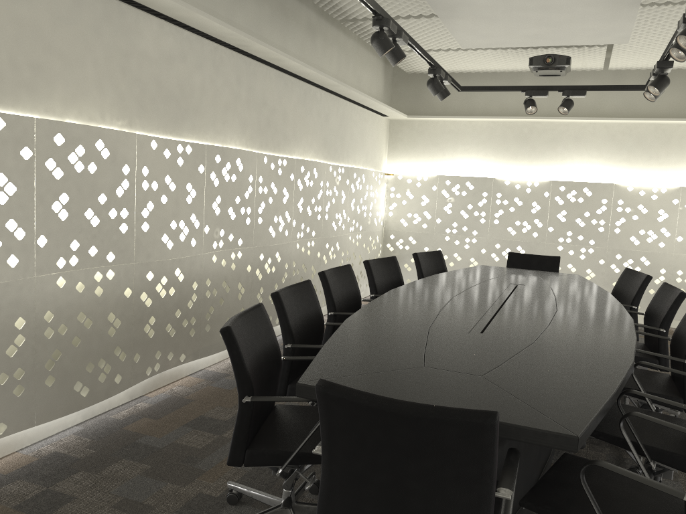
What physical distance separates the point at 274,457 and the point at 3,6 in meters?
1.98

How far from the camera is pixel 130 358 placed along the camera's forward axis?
3.07 m

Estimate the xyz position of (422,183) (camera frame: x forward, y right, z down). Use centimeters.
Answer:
(668, 89, -83)

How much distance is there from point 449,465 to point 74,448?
196cm

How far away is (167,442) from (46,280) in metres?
0.90

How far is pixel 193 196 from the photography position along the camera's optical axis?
11.6ft

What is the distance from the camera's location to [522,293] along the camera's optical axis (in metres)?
3.44

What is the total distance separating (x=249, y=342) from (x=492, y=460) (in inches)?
38.5

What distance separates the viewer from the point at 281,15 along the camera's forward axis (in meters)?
4.31

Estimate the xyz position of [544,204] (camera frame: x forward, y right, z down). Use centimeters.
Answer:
(621, 211, -55)

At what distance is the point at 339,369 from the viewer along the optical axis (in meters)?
1.79

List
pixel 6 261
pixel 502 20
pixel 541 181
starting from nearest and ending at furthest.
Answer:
pixel 6 261 < pixel 502 20 < pixel 541 181

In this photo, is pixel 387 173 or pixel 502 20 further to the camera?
pixel 387 173

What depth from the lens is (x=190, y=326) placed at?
3.54 metres

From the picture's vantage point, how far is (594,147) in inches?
241

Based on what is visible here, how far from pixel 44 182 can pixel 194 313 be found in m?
1.31

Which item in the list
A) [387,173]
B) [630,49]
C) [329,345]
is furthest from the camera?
[387,173]

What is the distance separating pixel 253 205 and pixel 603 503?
2.98 meters

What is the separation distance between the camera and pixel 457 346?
2144 mm

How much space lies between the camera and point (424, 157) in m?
6.78

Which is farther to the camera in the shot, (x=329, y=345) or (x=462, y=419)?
(x=329, y=345)

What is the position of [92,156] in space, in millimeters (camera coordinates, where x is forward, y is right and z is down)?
(2681, -1132, -452)
